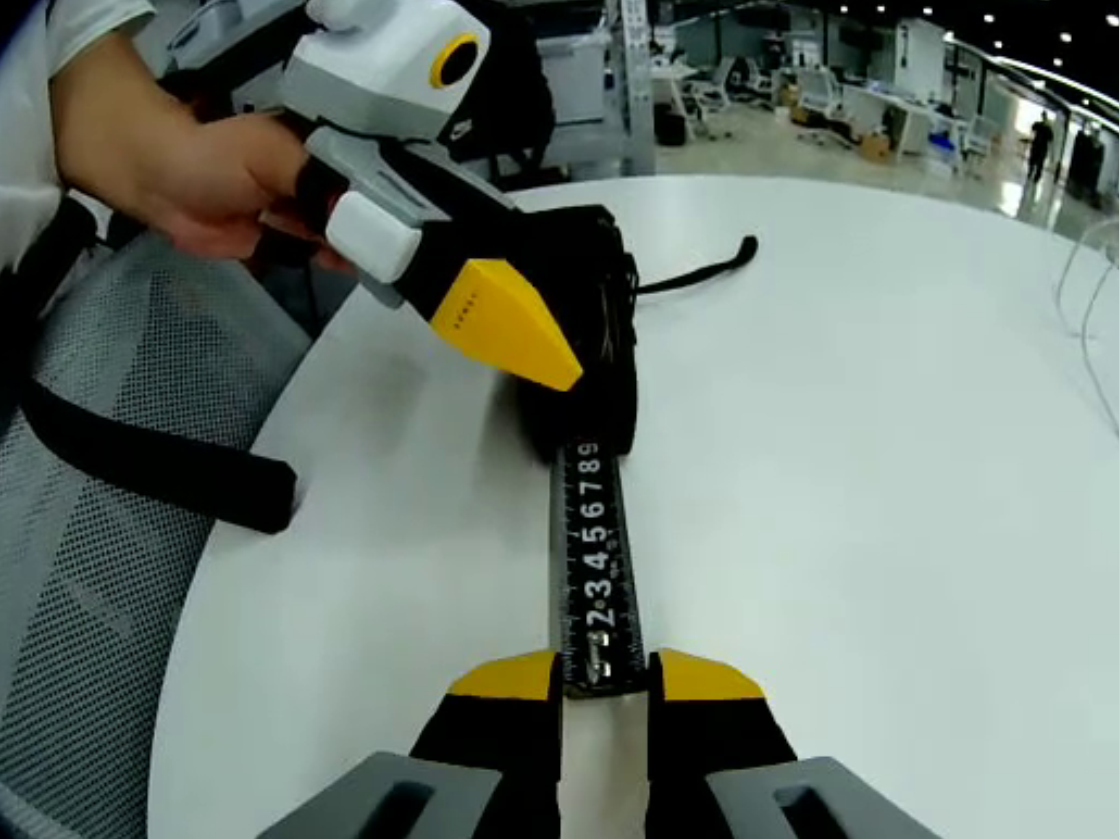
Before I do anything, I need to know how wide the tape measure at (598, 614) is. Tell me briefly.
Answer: Roughly 0.9 inches.
